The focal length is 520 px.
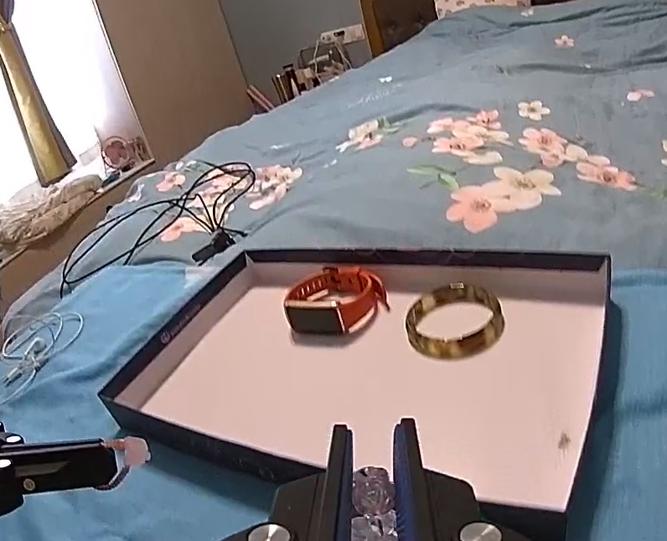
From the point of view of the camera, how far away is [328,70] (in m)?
2.533

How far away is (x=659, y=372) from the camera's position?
0.231m

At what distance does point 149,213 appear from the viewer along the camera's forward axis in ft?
3.422

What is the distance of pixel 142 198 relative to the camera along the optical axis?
1.165 m

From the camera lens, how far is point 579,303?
0.302 meters

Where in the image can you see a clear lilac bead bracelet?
(375, 522)

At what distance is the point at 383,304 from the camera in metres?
0.365

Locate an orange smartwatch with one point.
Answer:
(333, 304)

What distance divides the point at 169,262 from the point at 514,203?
56.6cm

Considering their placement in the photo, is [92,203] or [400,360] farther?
[92,203]

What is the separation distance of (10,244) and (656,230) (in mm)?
2299

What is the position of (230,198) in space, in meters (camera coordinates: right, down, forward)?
(-0.208, -0.146, 1.022)

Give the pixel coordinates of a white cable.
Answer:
[32,354]

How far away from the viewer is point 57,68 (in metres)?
2.280

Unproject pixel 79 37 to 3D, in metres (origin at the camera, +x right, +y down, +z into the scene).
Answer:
(-1.350, -1.250, 2.284)

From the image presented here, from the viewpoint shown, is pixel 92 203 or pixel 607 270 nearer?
pixel 607 270

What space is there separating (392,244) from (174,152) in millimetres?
2338

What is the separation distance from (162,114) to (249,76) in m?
0.675

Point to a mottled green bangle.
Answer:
(455, 322)

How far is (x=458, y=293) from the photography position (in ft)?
1.120
